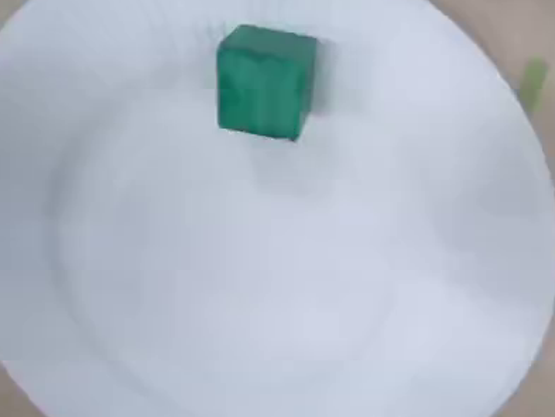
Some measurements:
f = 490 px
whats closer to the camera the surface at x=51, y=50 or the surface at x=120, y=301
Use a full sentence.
From the camera's viewpoint, the closer of the surface at x=51, y=50 and the surface at x=120, y=301 is the surface at x=51, y=50.

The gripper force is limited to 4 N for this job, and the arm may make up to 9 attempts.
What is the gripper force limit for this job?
4 N

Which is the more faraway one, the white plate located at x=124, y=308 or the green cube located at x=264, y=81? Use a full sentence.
Between the white plate located at x=124, y=308 and the green cube located at x=264, y=81, the greater distance from the camera belongs to the white plate.

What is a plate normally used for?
Serving food

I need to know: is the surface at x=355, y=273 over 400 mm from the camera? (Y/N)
N.

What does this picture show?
A green cube sits near the edge of a round white plate on a beige surface.

